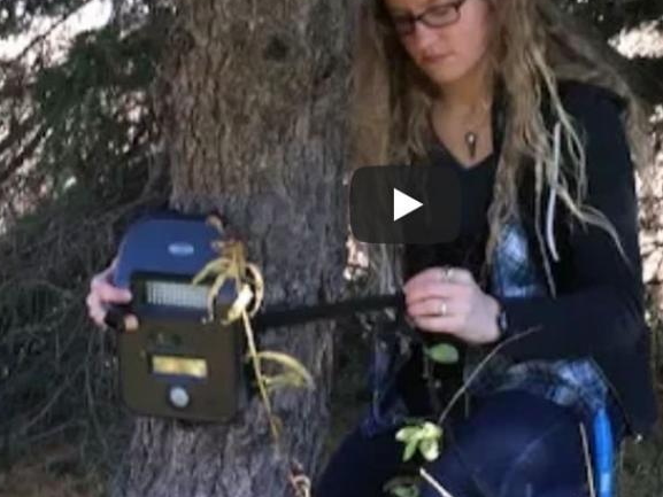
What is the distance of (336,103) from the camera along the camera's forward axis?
3242 mm

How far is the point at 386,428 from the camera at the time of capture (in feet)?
11.5

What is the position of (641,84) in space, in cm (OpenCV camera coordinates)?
(83, -44, 510)

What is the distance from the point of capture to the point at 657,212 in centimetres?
557

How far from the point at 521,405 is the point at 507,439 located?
0.08 metres

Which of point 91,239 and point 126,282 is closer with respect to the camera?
point 126,282

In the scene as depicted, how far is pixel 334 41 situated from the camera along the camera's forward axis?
3.23m

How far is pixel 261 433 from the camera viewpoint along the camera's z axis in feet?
10.6

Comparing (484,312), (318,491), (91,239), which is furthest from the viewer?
(91,239)

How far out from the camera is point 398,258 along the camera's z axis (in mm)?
3361

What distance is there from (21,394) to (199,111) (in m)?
2.17

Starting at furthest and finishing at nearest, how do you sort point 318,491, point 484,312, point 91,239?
point 91,239 → point 318,491 → point 484,312

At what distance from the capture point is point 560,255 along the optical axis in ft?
10.5

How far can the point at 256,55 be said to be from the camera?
3178 mm

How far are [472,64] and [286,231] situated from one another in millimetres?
419

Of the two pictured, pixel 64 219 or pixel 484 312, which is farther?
pixel 64 219

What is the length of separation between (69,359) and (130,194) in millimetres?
470

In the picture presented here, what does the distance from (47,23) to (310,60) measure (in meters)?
2.19

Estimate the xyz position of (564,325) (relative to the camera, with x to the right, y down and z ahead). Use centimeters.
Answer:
(37, 12, 304)

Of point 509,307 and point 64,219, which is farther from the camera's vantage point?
point 64,219

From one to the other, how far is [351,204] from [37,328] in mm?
1798

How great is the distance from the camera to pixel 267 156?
3.19 m

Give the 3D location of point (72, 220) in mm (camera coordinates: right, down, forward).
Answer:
(-672, -72, 4995)
